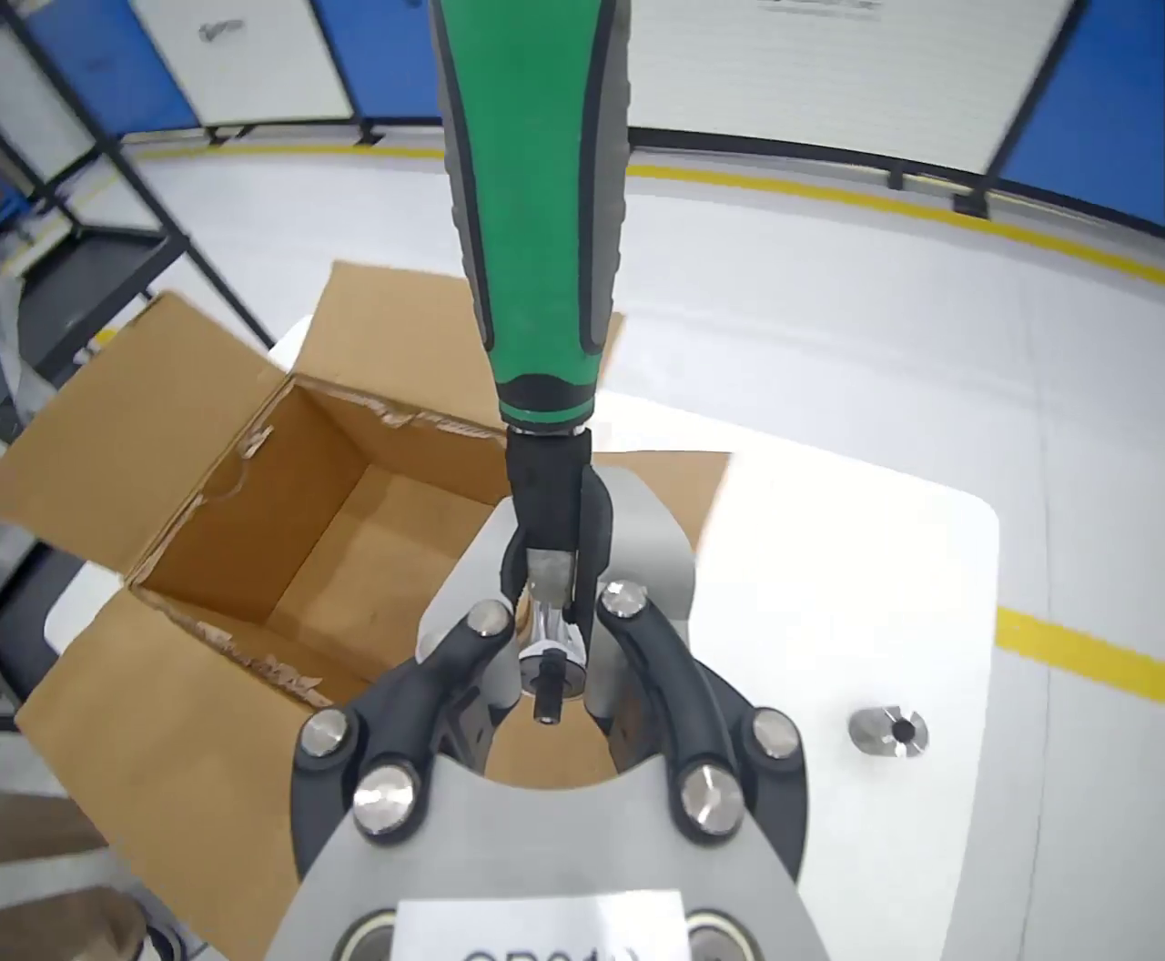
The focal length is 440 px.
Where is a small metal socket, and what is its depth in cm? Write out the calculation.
Position in the image: (887, 733)
Endpoints: (848, 731), (927, 731)
Apparent size = 927 - 848 = 79 px
Real size ≈ 5.8 cm
Distance = focal length · real size / apparent size = 440 · 5.8 / 79 = 32.3 cm
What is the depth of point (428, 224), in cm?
183.1
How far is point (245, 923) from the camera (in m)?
0.22
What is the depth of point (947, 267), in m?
1.41
